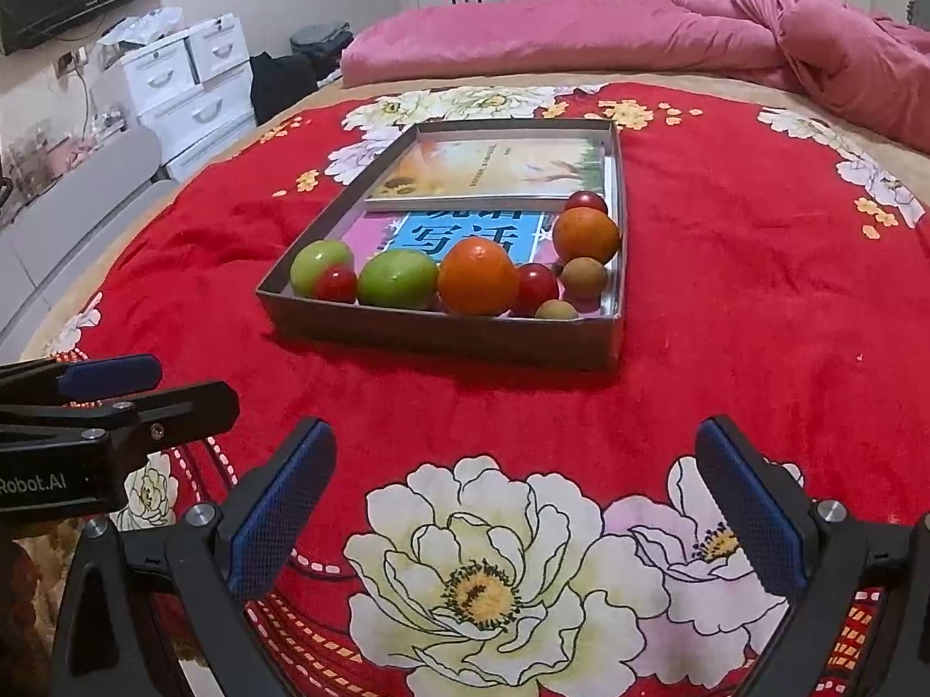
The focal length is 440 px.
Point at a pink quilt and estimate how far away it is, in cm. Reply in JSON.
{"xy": [785, 32], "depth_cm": 51.4}
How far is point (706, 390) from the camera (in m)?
0.20
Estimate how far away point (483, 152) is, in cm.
42.6
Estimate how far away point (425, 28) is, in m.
0.81
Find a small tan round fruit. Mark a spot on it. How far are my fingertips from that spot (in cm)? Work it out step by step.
Where the fingertips would meet: pixel (523, 413), depth ≈ 12.9 cm
Small tan round fruit: pixel (584, 279), depth ≈ 24.8 cm
Ahead = object depth - fingertip depth = 24.8 - 12.9 = 11.9 cm
Right of the fingertips ≈ 3.6 cm
Down from the fingertips ≈ -4.5 cm
Straight-line distance = sqrt(ahead^2 + right^2 + down^2) = sqrt(11.9^2 + 3.6^2 + (-4.5)^2) = 13.2 cm
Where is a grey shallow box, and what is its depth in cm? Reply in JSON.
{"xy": [588, 342], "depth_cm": 21.2}
